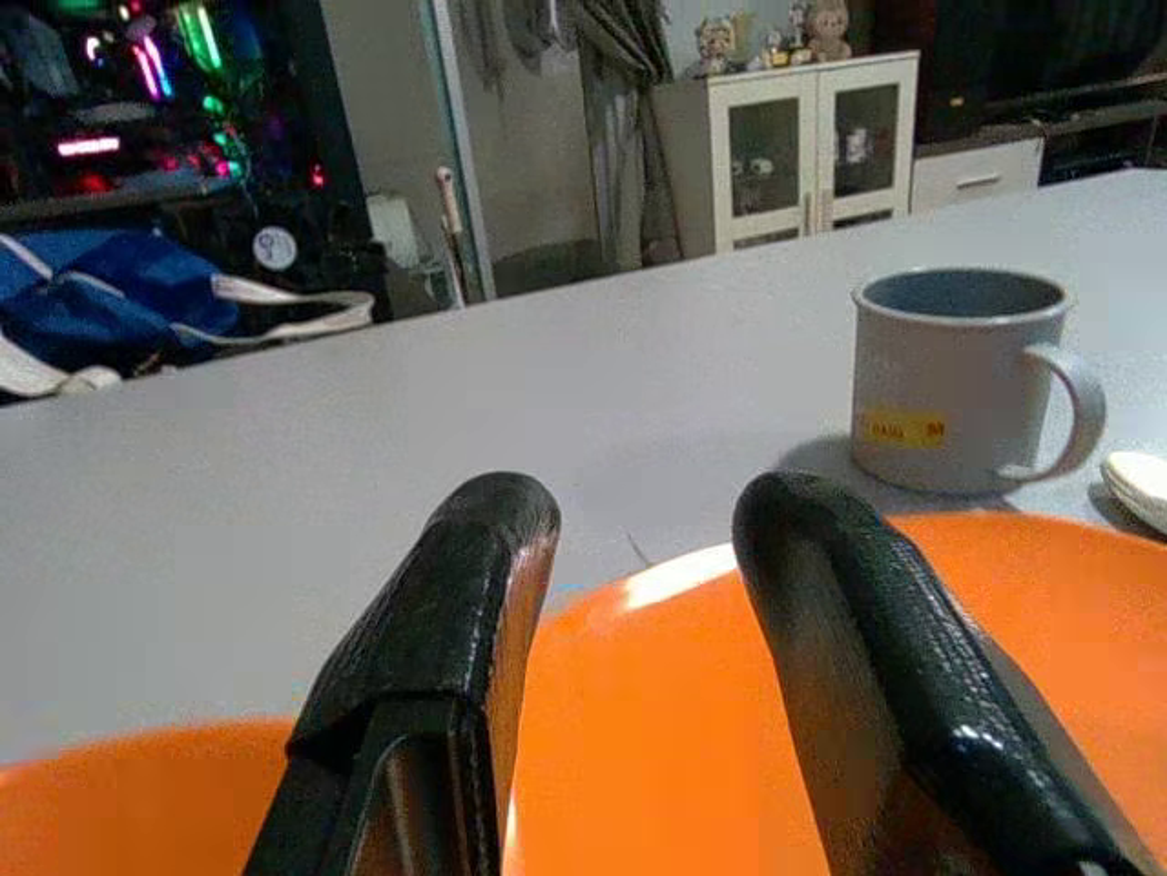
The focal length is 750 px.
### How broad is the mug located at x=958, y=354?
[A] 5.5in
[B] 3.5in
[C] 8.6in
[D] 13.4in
B

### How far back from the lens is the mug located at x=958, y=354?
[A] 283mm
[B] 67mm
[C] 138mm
A

